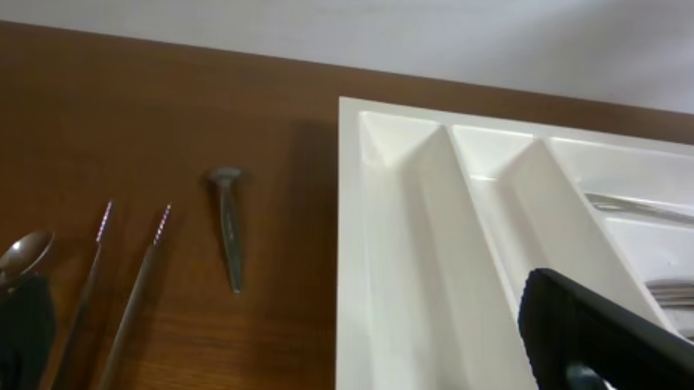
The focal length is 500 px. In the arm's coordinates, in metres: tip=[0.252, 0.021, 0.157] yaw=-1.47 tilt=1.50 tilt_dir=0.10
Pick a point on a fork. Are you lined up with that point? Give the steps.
Fork: pixel (676, 291)
Going straight down, the gripper lands: below the picture
Error right in the picture ≈ 0.284 m
Error up in the picture ≈ 0.169 m
Picture right, in the arm's axes = (cos(yaw), sin(yaw)) = (cos(-1.47), sin(-1.47)) = (0.101, -0.995)
Picture up, in the arm's axes = (-sin(yaw), cos(yaw)) = (0.995, 0.101)
Move = error right · picture right + error up · picture up = 0.284 · (0.101, -0.995) + 0.169 · (0.995, 0.101) = (0.197, -0.266) m
Goal = tip + move = (0.252, 0.021) + (0.197, -0.266) = (0.449, -0.245) m
Length of the move = √(0.197² + (-0.266)²) = 0.331 m
Lined up (within 0.02 m)? 0.331 ≥ 0.02, so no
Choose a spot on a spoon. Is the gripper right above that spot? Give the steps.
Spoon: pixel (23, 253)
Going straight down, the gripper lands: below the picture
Error right in the picture ≈ -0.148 m
Error up in the picture ≈ 0.158 m
Picture right, in the arm's axes = (cos(yaw), sin(yaw)) = (cos(-1.47), sin(-1.47)) = (0.101, -0.995)
Picture up, in the arm's axes = (-sin(yaw), cos(yaw)) = (0.995, 0.101)
Move = error right · picture right + error up · picture up = -0.148 · (0.101, -0.995) + 0.158 · (0.995, 0.101) = (0.142, 0.163) m
Goal = tip + move = (0.252, 0.021) + (0.142, 0.163) = (0.394, 0.184) m
Length of the move = √(0.142² + 0.163²) = 0.216 m
Lined up (within 0.02 m)? 0.216 ≥ 0.02, so no
